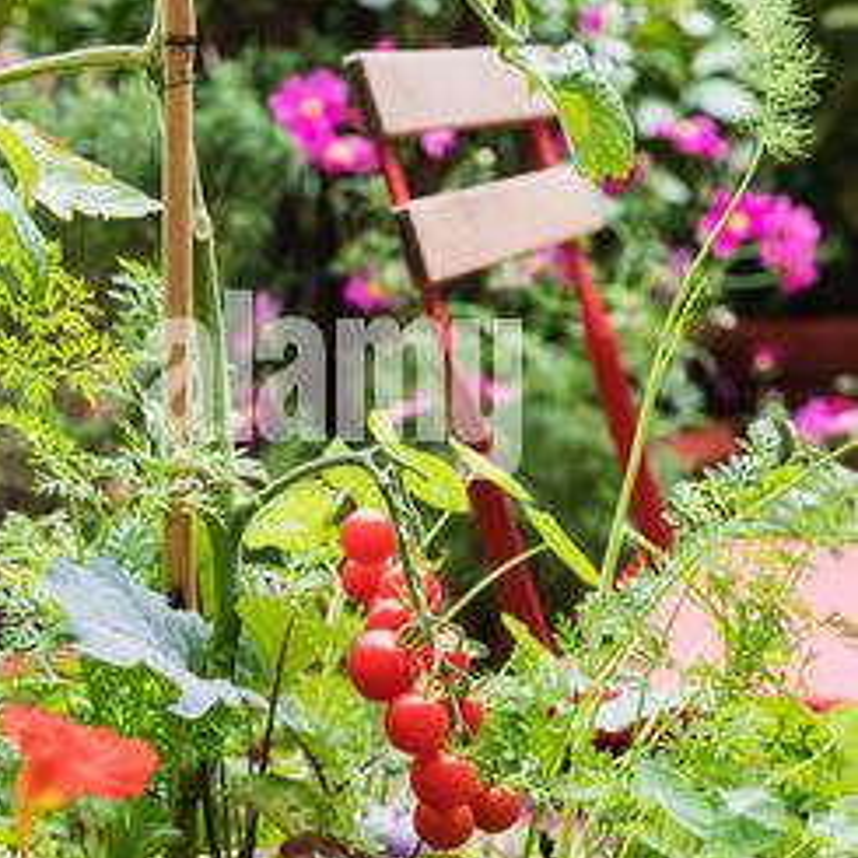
Question: dist the plant stem seen at (663, 372) to the cluster of cherry tomatoes seen at (418, 688)? (in metres)
Answer: About 0.22 m

Question: How far does the camera sit from the plant stem seen at (663, 372)? (in metres)
Answer: About 1.73 m

Question: I'd like the distance from the camera to the cluster of cherry tomatoes seen at (418, 688). (in metres)
Answer: About 1.64 m

Question: Find the depth of the surface at (450, 772). (in metres)
Answer: About 1.63 m

Question: From this vantage point, how far off is the surface at (520, 730)? (in metres)
Answer: About 1.68 m

Question: What's the depth to the surface at (709, 523)? (in metres)
Answer: About 1.67 m

Question: If I'm looking through this camera, how far away is the surface at (607, 789)? (in metres)
Answer: About 1.60 m

